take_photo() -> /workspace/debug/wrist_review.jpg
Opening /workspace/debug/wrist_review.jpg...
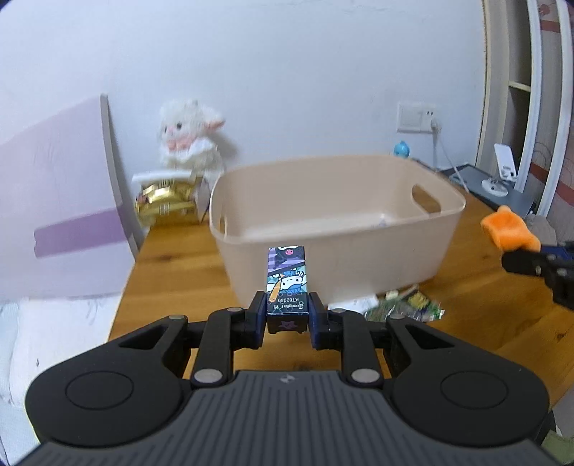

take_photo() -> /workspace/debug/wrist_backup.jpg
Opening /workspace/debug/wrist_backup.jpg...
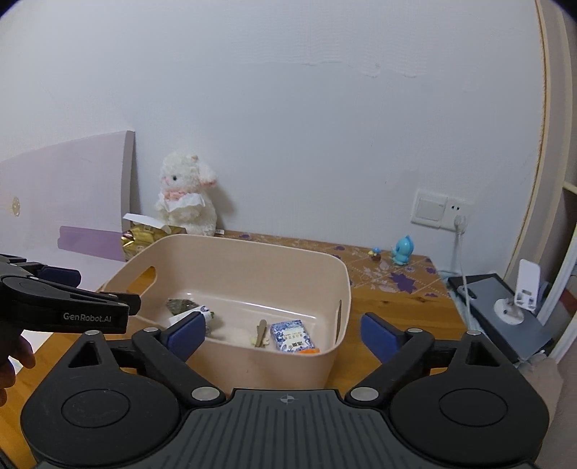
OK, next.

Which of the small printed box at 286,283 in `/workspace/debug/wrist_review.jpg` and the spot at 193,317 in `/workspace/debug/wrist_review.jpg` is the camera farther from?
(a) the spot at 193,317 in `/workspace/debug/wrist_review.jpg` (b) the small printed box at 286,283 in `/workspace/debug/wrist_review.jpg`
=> a
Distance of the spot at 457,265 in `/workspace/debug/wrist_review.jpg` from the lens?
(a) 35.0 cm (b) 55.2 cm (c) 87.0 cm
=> a
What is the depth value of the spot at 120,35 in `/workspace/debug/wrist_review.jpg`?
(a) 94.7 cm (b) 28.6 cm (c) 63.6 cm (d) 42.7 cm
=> d
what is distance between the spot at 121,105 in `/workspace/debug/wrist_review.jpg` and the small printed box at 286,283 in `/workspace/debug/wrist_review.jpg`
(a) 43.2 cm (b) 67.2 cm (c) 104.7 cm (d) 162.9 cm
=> b
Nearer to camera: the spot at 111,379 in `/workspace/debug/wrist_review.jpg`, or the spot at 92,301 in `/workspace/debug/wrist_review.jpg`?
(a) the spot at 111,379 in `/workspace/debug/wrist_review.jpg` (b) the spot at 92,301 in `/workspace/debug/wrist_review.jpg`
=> a
